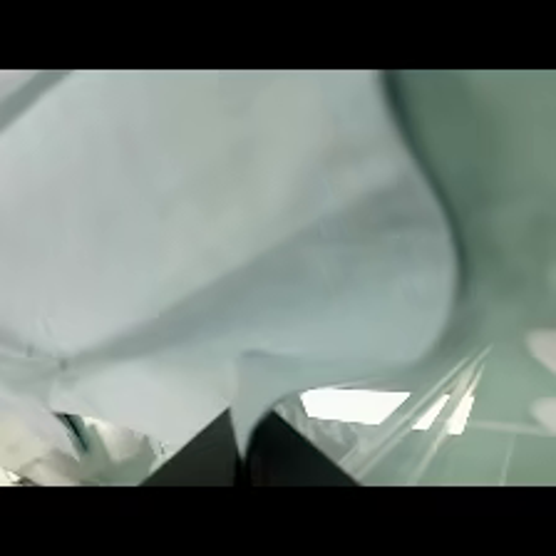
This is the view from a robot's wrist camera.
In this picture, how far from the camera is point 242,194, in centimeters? 21.7
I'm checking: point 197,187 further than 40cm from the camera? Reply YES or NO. NO
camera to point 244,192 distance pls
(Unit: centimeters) 21.6
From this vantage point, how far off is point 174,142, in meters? 0.229
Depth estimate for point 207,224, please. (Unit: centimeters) 23.8
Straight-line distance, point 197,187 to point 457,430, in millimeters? 136
